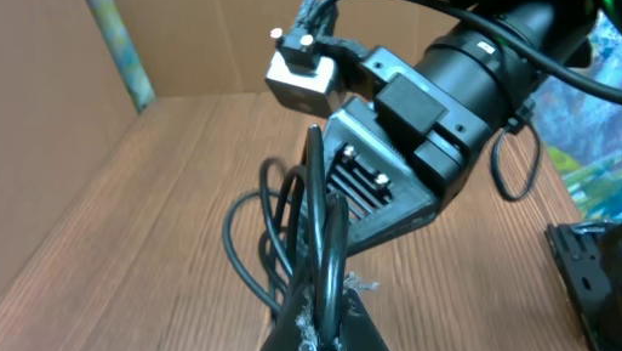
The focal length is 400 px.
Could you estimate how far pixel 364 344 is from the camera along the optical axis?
0.215ft

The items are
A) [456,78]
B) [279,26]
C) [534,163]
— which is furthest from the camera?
[279,26]

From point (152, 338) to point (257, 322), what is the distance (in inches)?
5.05

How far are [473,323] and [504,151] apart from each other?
0.32 m

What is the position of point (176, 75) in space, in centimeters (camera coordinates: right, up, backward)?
(-29.8, 22.1, -88.8)

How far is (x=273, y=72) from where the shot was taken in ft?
0.72

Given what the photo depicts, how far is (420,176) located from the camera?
17.2cm

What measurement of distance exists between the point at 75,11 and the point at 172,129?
0.26 m

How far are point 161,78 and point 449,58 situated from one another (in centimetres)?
82.9

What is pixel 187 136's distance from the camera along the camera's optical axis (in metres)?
0.80

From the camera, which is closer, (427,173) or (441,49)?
(427,173)

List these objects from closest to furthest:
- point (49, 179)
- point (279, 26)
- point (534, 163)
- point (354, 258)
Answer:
point (354, 258)
point (534, 163)
point (49, 179)
point (279, 26)

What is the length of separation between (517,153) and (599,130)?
40.7 cm

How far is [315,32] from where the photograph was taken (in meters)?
0.21

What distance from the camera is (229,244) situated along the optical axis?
1.867 feet

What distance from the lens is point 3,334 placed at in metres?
0.52

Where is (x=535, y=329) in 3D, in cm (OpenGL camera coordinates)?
(24.9, -17.1, -42.5)

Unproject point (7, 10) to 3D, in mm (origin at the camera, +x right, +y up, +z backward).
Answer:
(-436, 238, -585)

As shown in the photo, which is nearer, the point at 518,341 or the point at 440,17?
the point at 518,341

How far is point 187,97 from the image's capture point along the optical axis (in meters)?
0.92

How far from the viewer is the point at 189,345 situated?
474 millimetres

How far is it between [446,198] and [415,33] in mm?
658

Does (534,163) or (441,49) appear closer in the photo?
(441,49)
